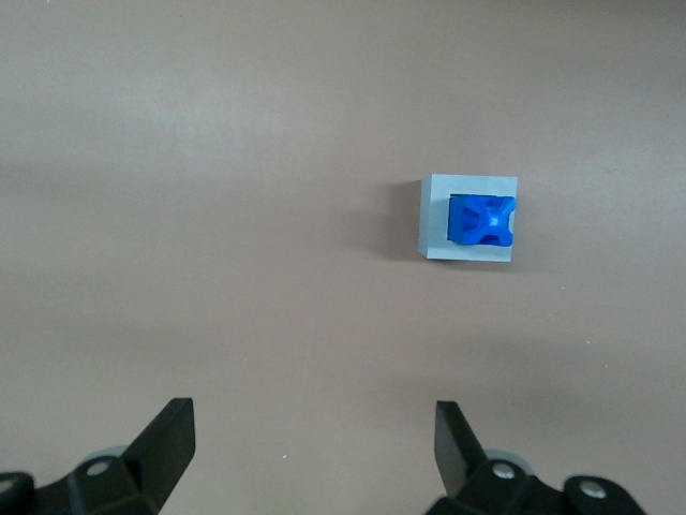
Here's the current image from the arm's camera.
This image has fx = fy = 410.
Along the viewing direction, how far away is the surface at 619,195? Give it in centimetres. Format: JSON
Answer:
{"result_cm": 50.9}
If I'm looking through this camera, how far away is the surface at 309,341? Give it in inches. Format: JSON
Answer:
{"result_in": 21.2}
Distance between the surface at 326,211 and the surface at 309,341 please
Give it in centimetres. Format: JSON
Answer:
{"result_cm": 17.0}
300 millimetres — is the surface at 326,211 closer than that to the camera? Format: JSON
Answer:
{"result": false}
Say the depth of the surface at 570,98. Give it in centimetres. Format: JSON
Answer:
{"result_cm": 49.9}
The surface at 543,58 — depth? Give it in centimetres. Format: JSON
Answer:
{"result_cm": 49.5}
